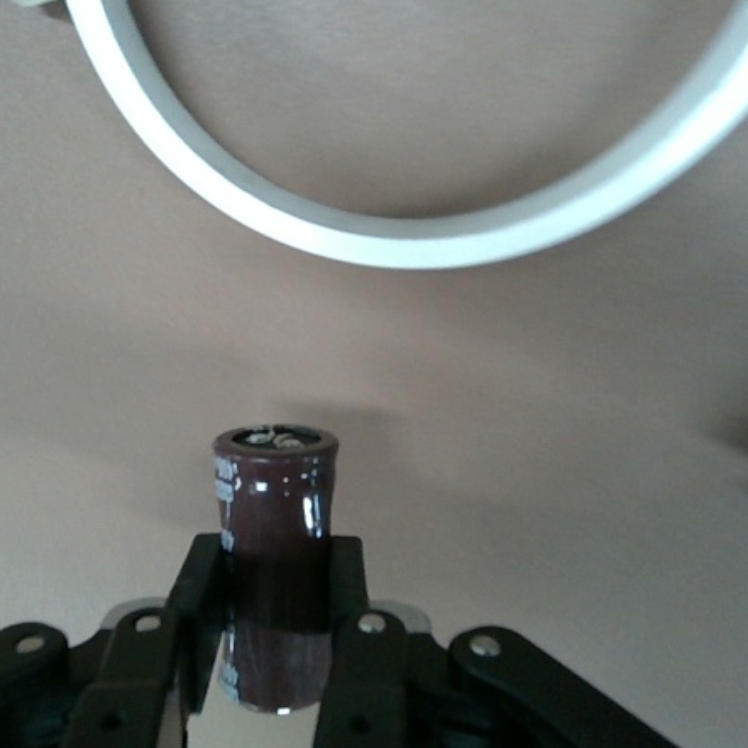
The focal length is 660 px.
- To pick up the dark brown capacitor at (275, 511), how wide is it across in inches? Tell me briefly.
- 0.9in, roughly.
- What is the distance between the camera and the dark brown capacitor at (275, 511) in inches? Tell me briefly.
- Somewhere near 5.6in.
